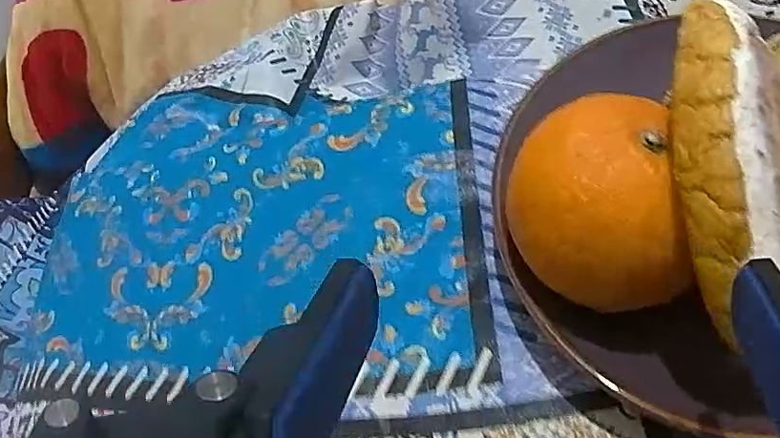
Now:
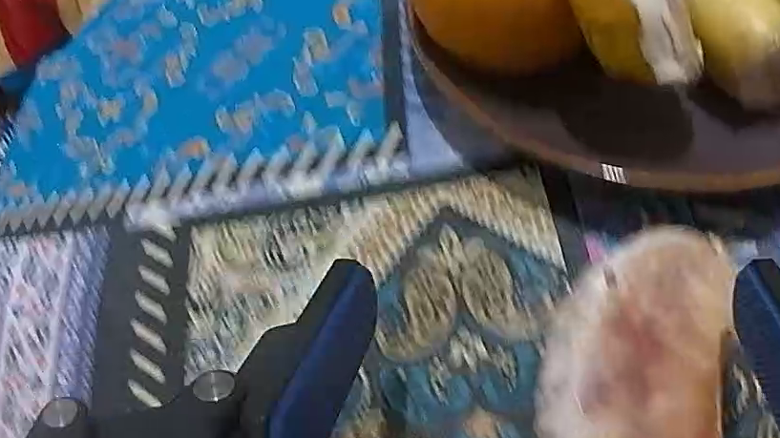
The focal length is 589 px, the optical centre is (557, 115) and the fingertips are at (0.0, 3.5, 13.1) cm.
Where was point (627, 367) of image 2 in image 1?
out of view
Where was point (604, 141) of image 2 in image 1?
[706, 388]
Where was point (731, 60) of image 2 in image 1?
out of view
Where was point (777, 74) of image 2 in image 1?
out of view
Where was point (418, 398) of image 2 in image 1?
out of view
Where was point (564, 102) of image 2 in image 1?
[665, 339]
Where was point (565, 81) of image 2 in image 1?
[664, 313]
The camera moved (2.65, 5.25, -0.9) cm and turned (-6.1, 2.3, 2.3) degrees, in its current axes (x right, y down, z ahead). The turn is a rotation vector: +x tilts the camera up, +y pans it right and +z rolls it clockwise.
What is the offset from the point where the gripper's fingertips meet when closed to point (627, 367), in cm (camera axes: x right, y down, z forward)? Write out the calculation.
Match in image 1: out of view, so can't triangulate
Depth by eye ≈ 11.8 cm
Right of the camera ≈ 1.5 cm
Down from the camera ≈ 5.4 cm
Offset = (right, down, depth) - fingertips = (1.5, 5.4, 11.8) - (0.0, 3.5, 13.1) = (1.5, 1.9, -1.3) cm
Between the fingers? maybe
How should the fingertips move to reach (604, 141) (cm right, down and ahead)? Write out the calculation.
Match in image 1: (706, 388)
Lens distortion: too large to triangulate
Depth by eye ≈ 17.2 cm
Right of the camera = (x - centre x) × depth / focal length = (604 - 557) × 17.2 / 589 = 1.4 cm
Down from the camera = (y - centre y) × depth / focal length = (141 - 115) × 17.2 / 589 = 0.8 cm
Offset = (right, down, depth) - fingertips = (1.4, 0.8, 17.2) - (0.0, 3.5, 13.1) = (1.4, -2.7, 4.1) cm
Between the fingers? no
